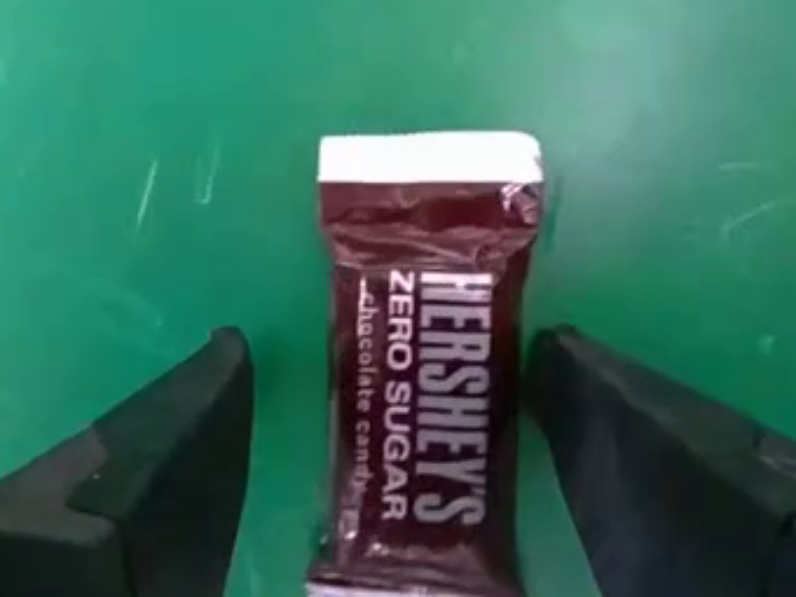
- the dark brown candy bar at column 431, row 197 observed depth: 10.4 centimetres
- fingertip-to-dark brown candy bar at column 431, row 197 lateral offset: 0.4 centimetres right
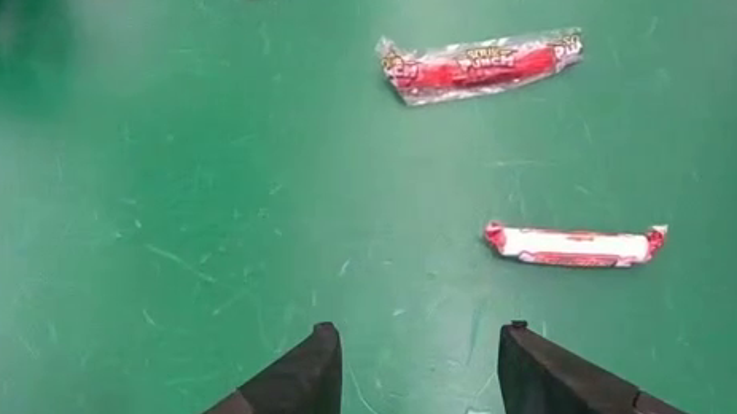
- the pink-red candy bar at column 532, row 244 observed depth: 22.3 centimetres
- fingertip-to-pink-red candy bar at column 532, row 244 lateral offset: 5.7 centimetres right
